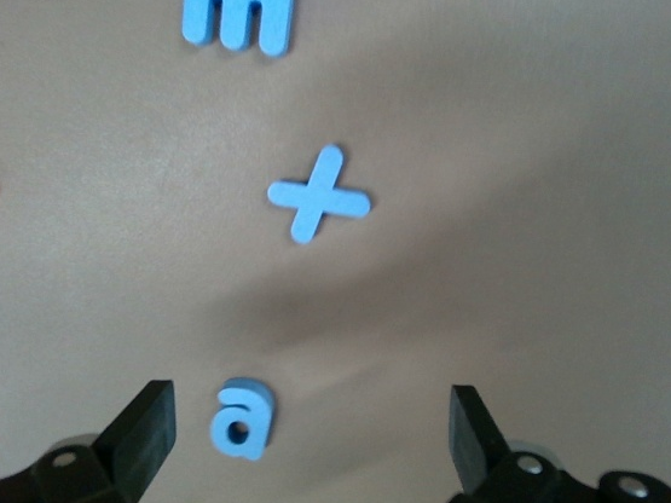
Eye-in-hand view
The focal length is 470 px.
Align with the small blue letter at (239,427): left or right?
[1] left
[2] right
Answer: [1] left
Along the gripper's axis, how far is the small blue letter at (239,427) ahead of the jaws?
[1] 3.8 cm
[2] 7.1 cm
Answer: [1] 3.8 cm
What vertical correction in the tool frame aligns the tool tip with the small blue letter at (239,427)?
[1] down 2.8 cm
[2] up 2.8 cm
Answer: [1] down 2.8 cm
